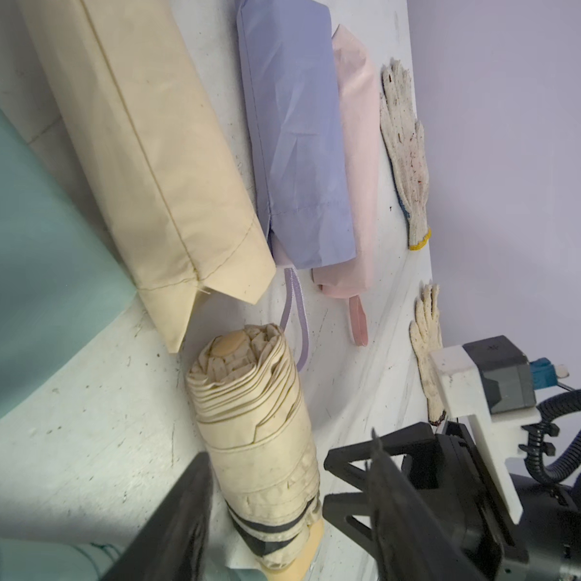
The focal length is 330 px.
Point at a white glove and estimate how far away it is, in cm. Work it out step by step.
Position in the image: (403, 129)
Endpoints: (387, 66), (427, 240)
Size in the image = sqrt((427 - 387)**2 + (240 - 66)**2) = 179 px
Real size ~ 22.5 cm
Depth = focal length * real size / size in the image = 330 * 22.5 / 179 = 41.5 cm
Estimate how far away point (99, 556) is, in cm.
11.6
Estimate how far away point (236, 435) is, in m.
0.168
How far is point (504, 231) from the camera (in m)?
0.535
